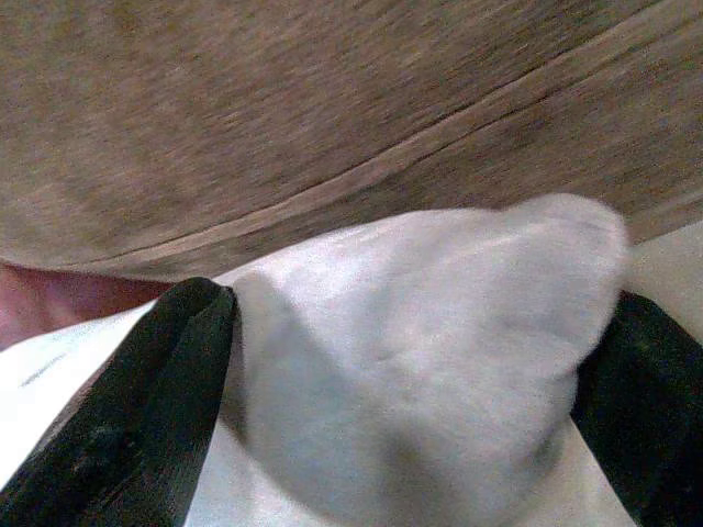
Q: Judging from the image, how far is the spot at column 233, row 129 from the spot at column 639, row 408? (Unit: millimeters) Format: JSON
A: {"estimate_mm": 104}
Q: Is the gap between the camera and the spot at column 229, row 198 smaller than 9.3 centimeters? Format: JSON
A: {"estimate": false}
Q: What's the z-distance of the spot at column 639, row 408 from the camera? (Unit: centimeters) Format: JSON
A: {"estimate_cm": 6.9}
